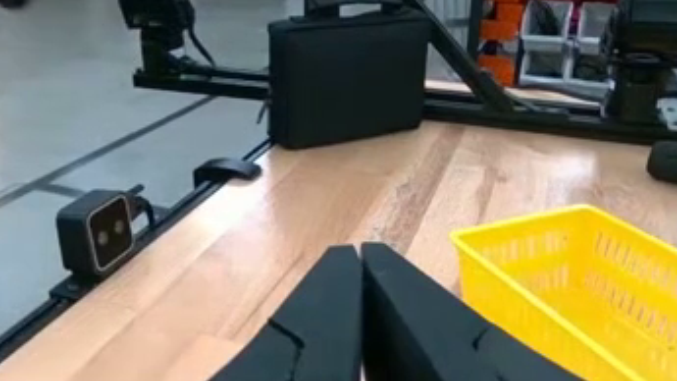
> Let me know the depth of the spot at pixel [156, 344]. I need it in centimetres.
It's 37.9 centimetres away.
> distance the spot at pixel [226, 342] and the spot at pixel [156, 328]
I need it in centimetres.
About 4.7 centimetres, straight-line.
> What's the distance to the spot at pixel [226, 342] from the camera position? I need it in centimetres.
It's roughly 38.5 centimetres from the lens.
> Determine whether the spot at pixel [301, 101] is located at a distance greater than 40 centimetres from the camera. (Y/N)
Y.
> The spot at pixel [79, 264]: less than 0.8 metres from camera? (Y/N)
Y.
